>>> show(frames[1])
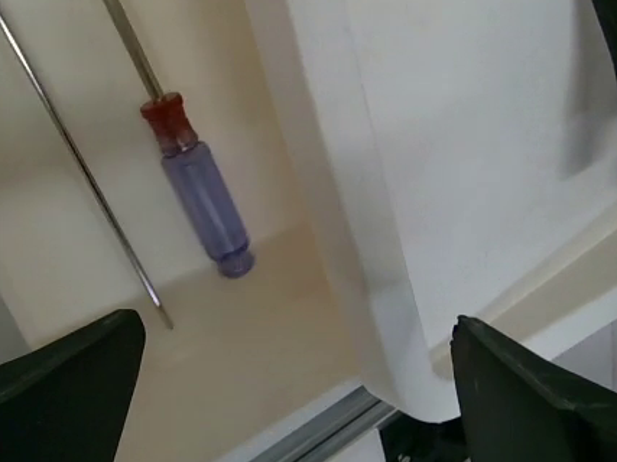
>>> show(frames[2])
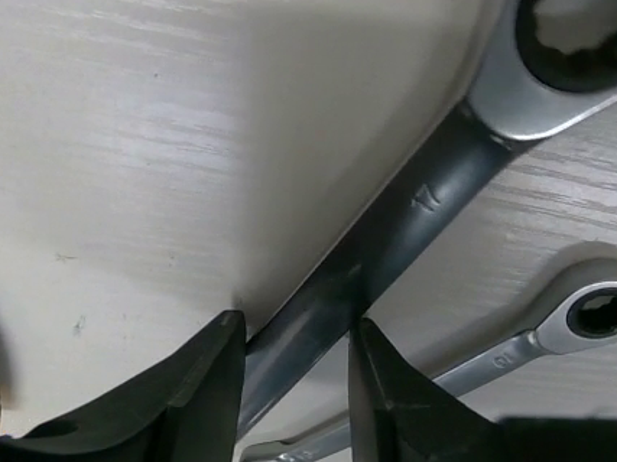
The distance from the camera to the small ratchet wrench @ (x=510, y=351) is 14.2 centimetres.
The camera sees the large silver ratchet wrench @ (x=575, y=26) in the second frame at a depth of 10.0 centimetres.
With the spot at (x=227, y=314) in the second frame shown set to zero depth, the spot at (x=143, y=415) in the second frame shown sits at -6.1 centimetres.
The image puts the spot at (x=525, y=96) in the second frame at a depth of 10.5 centimetres.
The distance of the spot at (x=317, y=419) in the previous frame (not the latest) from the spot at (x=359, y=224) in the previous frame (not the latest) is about 37.2 centimetres.
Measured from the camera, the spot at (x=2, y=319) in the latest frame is 16.2 centimetres away.
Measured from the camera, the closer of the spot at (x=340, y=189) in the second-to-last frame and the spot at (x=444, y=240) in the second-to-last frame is the spot at (x=340, y=189) in the second-to-last frame.
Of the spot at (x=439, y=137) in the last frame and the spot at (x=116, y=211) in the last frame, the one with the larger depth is the spot at (x=116, y=211) in the last frame.
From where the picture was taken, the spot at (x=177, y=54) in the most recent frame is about 11.1 centimetres away.
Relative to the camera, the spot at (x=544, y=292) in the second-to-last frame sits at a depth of 21.9 centimetres.
